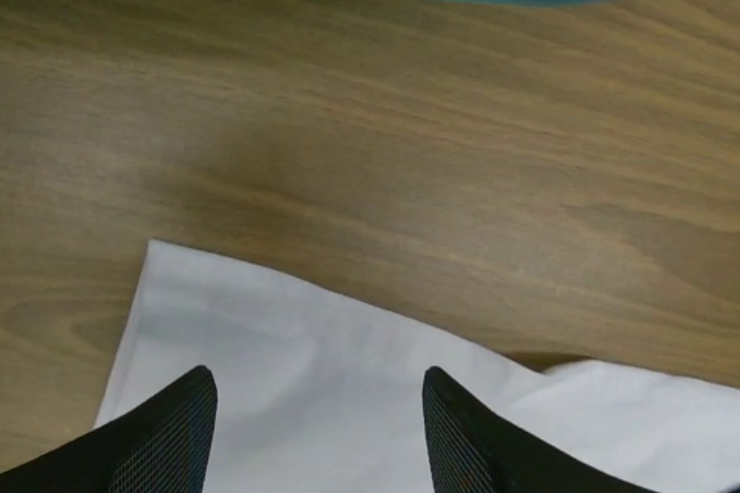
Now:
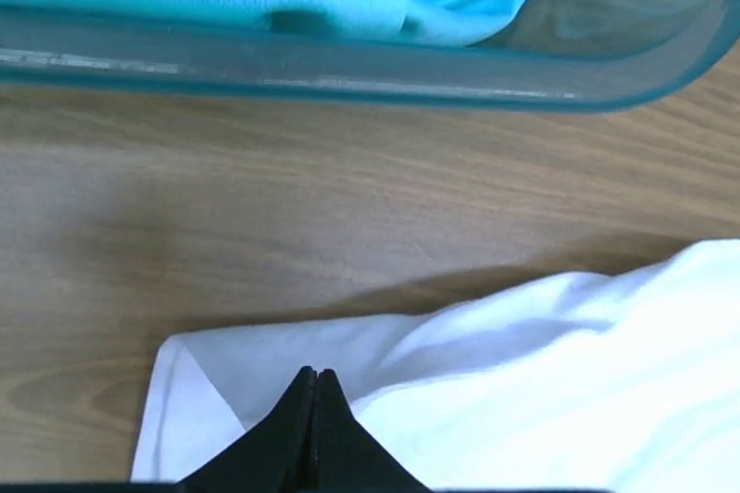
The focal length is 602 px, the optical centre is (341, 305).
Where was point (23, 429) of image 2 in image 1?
out of view
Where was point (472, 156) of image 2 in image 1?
[448, 79]
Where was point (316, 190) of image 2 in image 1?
[256, 107]
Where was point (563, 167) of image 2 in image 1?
[563, 99]
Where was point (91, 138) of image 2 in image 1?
[3, 34]
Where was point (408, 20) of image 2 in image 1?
out of view
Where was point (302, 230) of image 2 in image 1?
[237, 151]
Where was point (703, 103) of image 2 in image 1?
out of view
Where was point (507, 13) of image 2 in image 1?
out of view
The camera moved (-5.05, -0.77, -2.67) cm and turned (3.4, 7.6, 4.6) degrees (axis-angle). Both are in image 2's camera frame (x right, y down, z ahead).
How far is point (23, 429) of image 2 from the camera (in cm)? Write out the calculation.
Match in image 1: out of view, so can't triangulate
Estimated depth ≈ 20.0 cm
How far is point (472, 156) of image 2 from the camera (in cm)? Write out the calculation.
Match in image 1: (448, 79)
Lens distortion: small
Corrected for the turn = (448, 79) rotated by (-3.4, -7.6, -4.6) degrees = (349, 117)
Disparity in x = 349 - 472 = -123 px
Pixels from centre = 349 - 341 = 8 px
Depth = (focal length × move right - pixels from centre × move ahead) / disparity = (602 × (-5.05) - 8 × (-2.67)) / (-123) = (-3040.1 - (-21.36)) / (-123) = -3018.74 / (-123) = 24.5 cm
